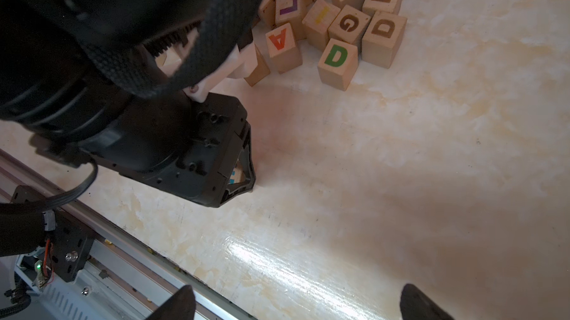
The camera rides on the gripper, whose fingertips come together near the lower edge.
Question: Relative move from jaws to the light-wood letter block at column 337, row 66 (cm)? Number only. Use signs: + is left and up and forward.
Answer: -4.0, 8.7, 16.4

